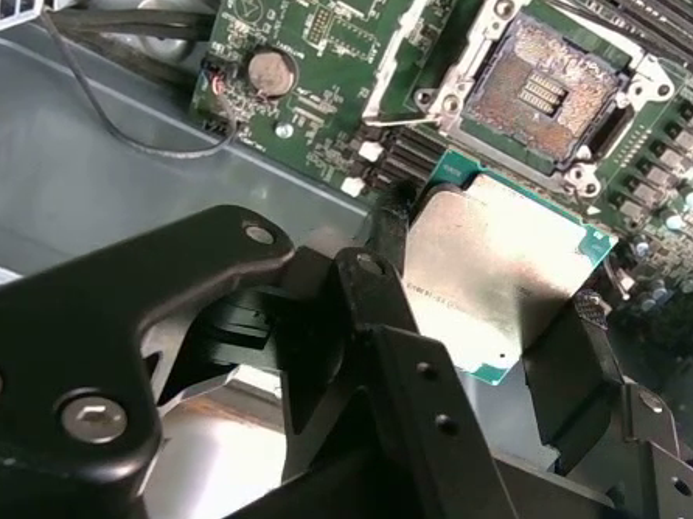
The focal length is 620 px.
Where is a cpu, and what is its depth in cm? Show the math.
Pixel: (501, 264)
Edges: (422, 209), (551, 317)
Size in the image = sqrt((551 - 422)^2 + (317 - 209)^2) = 168 px
Real size ≈ 4.4 cm
Distance from the camera = focal length * real size / size in the image = 620 * 4.4 / 168 = 16.2 cm
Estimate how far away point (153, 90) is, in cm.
29.6
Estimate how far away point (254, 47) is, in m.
0.275
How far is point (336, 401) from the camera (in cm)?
9.7
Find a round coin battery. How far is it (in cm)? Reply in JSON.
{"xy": [269, 73], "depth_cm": 27.6}
